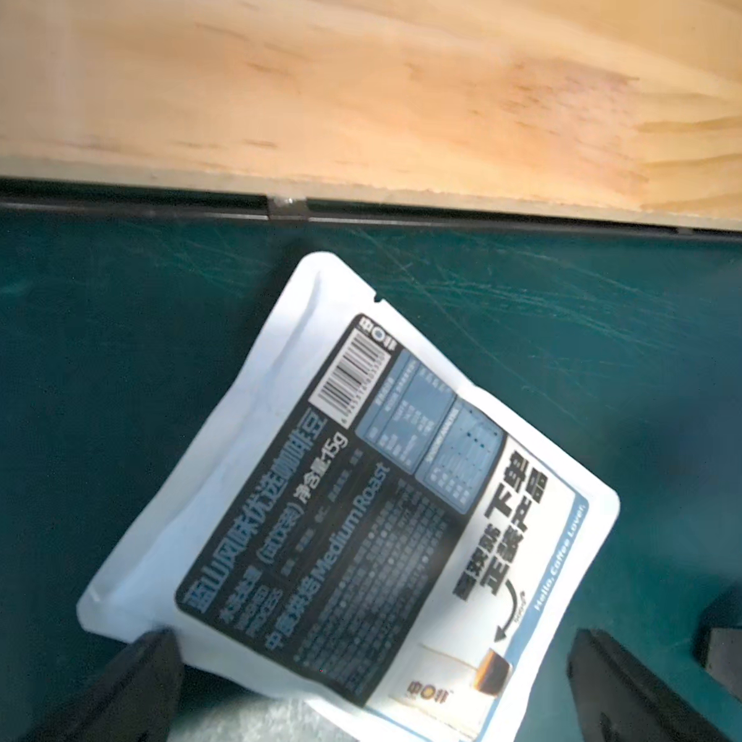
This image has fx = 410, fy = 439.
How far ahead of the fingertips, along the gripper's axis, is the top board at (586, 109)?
About 9.0 cm.
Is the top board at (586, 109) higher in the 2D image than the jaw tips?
Yes.
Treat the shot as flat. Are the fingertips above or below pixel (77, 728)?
In the shot, the fingertips are above pixel (77, 728).
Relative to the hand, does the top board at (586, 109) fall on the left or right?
I'd say right.
